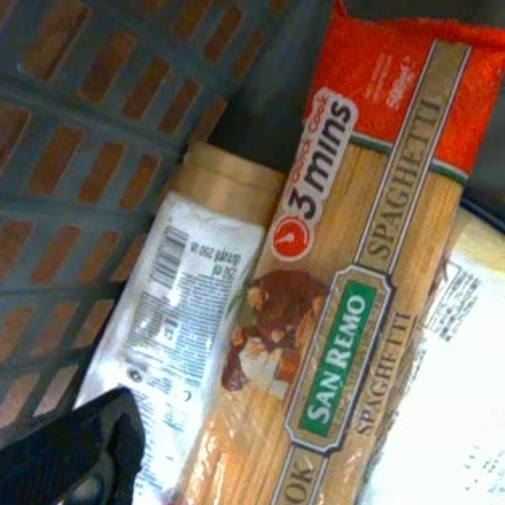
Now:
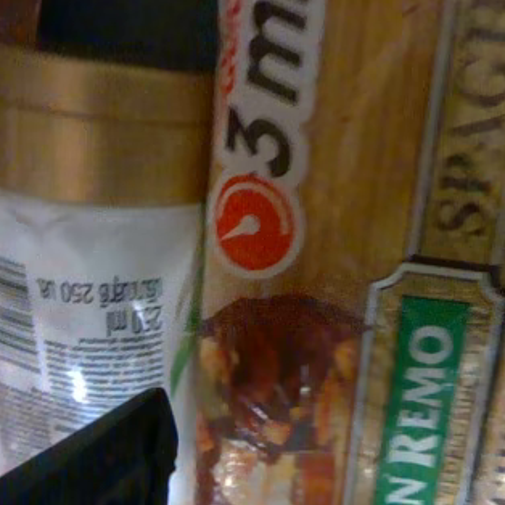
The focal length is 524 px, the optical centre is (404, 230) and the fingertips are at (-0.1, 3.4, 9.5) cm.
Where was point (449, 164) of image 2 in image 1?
[377, 227]
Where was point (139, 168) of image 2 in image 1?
[246, 205]
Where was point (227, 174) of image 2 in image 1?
[285, 214]
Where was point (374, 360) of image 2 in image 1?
[329, 308]
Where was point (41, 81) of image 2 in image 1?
[217, 160]
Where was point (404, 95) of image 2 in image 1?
[365, 197]
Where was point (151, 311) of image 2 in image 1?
[232, 269]
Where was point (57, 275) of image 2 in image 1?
[201, 242]
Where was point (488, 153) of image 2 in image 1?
[393, 225]
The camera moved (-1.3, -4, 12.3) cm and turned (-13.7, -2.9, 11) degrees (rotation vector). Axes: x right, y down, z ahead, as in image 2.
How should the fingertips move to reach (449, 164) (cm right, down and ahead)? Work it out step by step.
Same point in image 1: (377, 227)
Lens distortion: small
With the camera's turn undone = (377, 227) rotated by (13.7, 2.9, -11) degrees = (391, 103)
Disparity in y = 103 - 164 = -61 px
Pixels from centre = 103 - 230 = -127 px
Depth = (focal length * move down - pixels from centre * move ahead) / disparity = (524 * (-4) - (-127) * 12.3) / (-61) = (-2096 - (-1562.1)) / (-61) = -533.9 / (-61) = 8.8 cm
Right of the camera = (x - centre x) * depth / focal length = (449 - 404) * 8.8 / 524 = 0.8 cm
Down from the camera = (y - centre y) * depth / focal length = (164 - 230) * 8.8 / 524 = -1.1 cm
Offset = (right, down, depth) - fingertips = (0.8, -1.1, 8.8) - (-0.1, 3.4, 9.5) = (0.9, -4.5, -0.7) cm
Would closing now pinch that exact spot? no
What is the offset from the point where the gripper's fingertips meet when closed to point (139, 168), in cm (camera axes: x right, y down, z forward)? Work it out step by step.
Same point in image 1: (246, 205)
Lens distortion: small
With the camera's turn undone = (246, 205) rotated by (13.7, 2.9, -11) degrees = (256, 107)
Disparity in x = 256 - 139 = 117 px
Pixels from centre = 256 - 404 = -148 px
Depth = (focal length * move right - pixels from centre * move ahead) / disparity = (524 * (-1.3) - (-148) * 12.3) / 117 = (-681.2 - (-1820.4)) / 117 = 1139.2 / 117 = 9.7 cm
Right of the camera = (x - centre x) * depth / focal length = (139 - 404) * 9.7 / 524 = -4.9 cm
Down from the camera = (y - centre y) * depth / focal length = (168 - 230) * 9.7 / 524 = -1.1 cm
Offset = (right, down, depth) - fingertips = (-4.9, -1.1, 9.7) - (-0.1, 3.4, 9.5) = (-4.8, -4.5, 0.2) cm
Would closing now pinch that exact spot? no
